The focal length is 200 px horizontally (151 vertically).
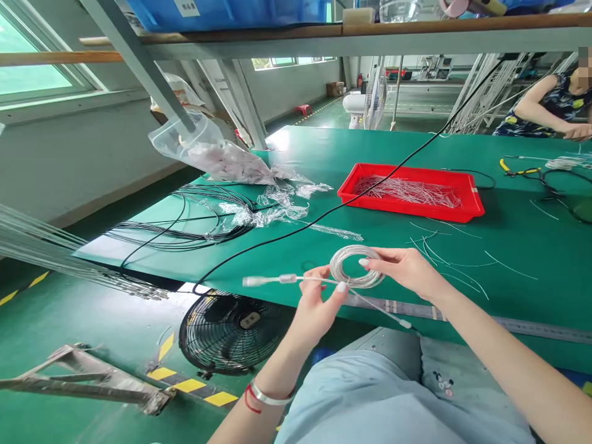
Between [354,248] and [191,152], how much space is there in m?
0.595

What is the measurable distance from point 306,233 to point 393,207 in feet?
0.814

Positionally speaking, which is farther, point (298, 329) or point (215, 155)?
point (215, 155)

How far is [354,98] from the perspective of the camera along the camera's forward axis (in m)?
1.117

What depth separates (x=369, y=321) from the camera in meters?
0.320

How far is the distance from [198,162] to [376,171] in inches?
21.52

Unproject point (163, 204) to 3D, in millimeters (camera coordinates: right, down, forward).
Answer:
(-383, -68, 685)

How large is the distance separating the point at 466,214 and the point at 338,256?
0.398 metres

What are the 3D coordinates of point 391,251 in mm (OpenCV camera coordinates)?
(141, 58, 271)

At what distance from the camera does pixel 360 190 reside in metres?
0.614

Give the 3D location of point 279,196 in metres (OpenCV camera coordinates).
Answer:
(-0.046, -0.106, 0.639)

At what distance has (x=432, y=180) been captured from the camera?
1.927ft

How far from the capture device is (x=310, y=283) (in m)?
0.291

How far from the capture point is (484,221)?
45.0 centimetres

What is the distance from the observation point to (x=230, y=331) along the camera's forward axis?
0.801m

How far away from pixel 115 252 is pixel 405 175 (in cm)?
85.3

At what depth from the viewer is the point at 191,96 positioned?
696 millimetres

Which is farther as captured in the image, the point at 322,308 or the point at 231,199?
the point at 231,199

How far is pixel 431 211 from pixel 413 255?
0.288 metres

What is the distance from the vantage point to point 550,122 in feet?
2.040
